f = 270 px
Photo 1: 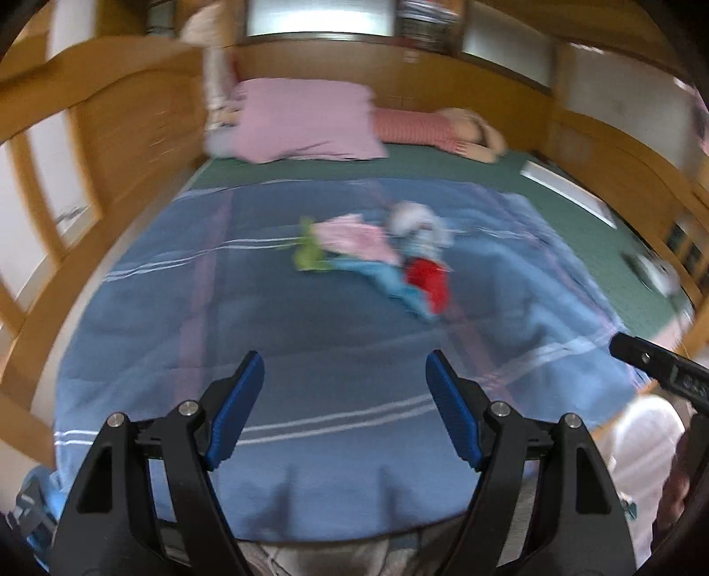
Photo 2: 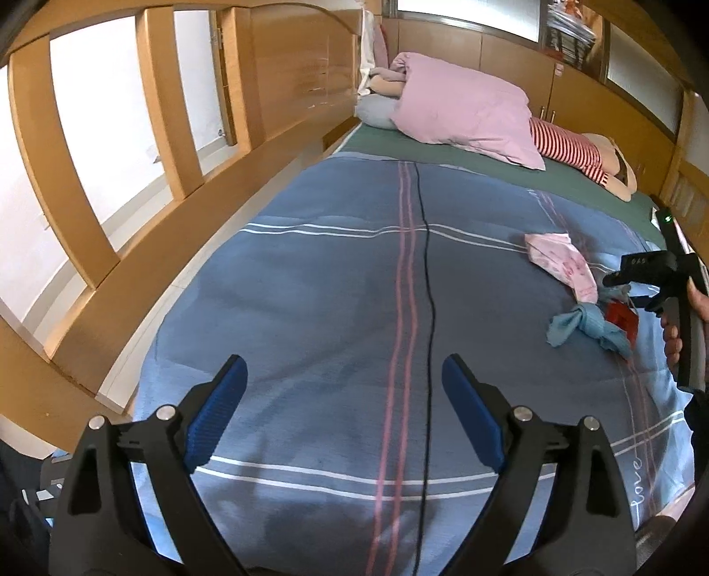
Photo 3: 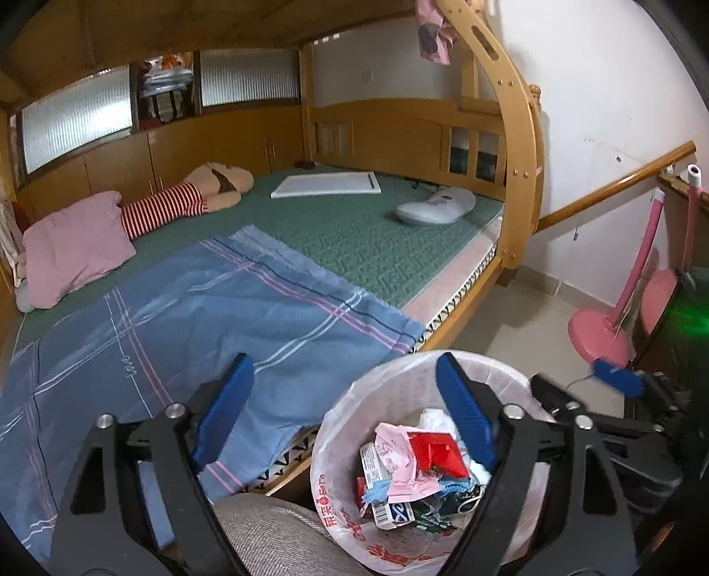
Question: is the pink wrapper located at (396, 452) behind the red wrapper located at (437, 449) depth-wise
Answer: Yes.

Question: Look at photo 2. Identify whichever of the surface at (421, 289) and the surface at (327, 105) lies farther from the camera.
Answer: surface at (327, 105)

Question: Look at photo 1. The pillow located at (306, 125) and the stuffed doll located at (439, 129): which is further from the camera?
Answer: stuffed doll

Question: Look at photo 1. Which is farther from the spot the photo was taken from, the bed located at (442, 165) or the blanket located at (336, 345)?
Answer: bed

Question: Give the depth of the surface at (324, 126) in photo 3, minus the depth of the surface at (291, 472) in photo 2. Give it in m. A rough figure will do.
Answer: 1.44

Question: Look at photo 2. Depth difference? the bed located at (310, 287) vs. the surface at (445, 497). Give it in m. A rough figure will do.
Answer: 0.15

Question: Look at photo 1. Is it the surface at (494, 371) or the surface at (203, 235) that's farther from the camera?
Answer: surface at (203, 235)

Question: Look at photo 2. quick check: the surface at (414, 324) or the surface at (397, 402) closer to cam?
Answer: surface at (397, 402)

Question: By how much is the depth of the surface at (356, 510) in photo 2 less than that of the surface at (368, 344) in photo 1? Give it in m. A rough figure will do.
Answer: 0.17

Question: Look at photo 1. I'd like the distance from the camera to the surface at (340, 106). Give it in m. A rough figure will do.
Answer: 0.82

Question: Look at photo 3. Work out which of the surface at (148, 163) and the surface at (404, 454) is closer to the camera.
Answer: surface at (404, 454)

